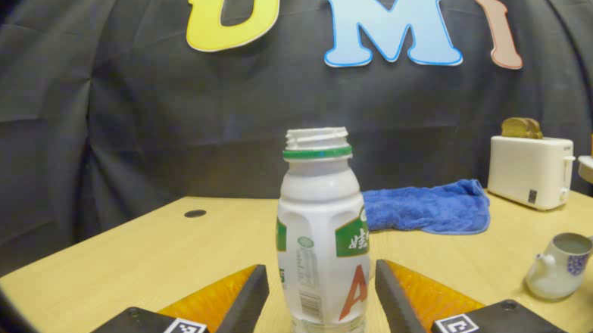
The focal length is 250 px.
Please tell me whether the point at x=266, y=135 or the point at x=419, y=236 is farther from the camera.
a. the point at x=266, y=135
b. the point at x=419, y=236
Answer:
a
Estimate how far from the lens the point at x=150, y=182 is.
a. 47 cm
b. 72 cm
Answer:
b
depth from camera for the point at x=209, y=45
a. 96 cm
b. 60 cm
Answer:
b
